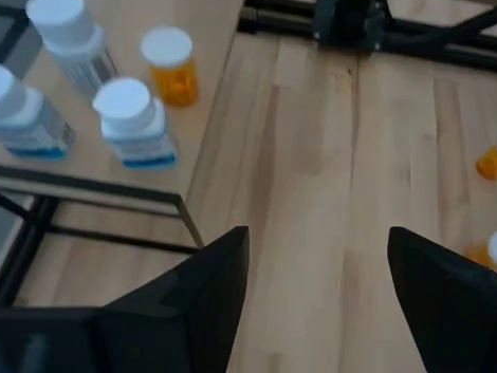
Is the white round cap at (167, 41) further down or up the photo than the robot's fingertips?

up

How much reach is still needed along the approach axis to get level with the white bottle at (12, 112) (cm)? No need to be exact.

17

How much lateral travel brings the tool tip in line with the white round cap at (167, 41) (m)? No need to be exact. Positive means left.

0.12

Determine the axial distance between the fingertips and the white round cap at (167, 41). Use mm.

233

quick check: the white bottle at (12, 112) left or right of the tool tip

left

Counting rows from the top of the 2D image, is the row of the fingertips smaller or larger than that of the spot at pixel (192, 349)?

smaller

